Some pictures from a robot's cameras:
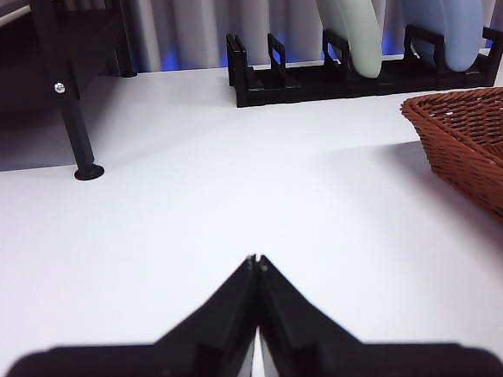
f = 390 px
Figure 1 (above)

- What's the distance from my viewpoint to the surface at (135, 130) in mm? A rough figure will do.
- 505 millimeters
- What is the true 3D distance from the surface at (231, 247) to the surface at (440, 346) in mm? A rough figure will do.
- 253 millimeters
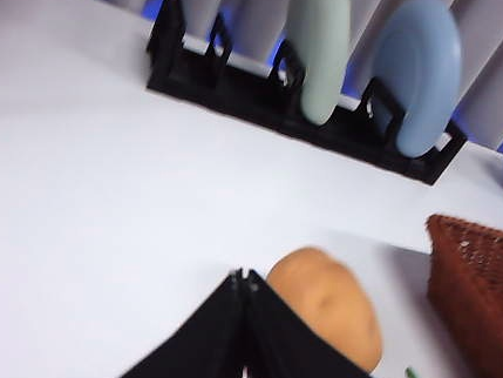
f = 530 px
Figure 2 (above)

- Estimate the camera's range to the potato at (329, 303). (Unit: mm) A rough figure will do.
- 319 millimeters
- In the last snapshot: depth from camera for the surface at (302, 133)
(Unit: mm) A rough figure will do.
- 635 millimeters
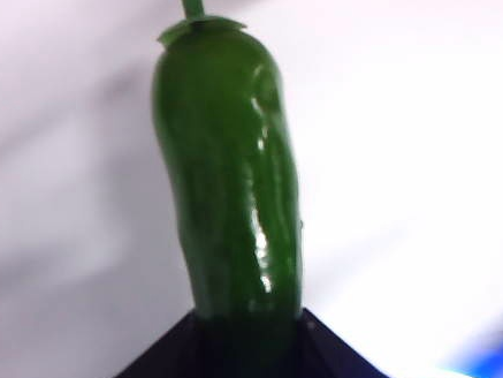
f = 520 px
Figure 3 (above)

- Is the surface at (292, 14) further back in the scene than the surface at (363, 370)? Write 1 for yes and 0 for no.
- 1
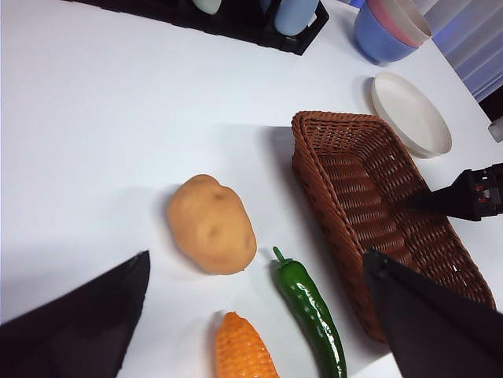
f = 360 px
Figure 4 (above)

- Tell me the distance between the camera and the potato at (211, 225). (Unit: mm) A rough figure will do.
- 289 millimeters
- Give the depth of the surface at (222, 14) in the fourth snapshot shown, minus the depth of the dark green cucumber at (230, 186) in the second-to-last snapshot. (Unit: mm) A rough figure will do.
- 425 millimeters
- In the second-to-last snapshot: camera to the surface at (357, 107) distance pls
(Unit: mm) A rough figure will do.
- 218 millimeters
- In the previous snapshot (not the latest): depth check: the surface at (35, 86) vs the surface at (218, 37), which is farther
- The surface at (35, 86)
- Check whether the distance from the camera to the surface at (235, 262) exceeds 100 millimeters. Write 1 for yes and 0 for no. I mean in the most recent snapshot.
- 1
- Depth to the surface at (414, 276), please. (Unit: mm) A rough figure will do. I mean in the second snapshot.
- 510 millimeters
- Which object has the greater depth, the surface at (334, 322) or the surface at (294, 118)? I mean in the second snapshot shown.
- The surface at (294, 118)
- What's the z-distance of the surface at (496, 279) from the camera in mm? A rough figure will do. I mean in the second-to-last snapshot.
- 224 millimeters
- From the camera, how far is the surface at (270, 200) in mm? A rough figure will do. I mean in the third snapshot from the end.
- 504 millimeters
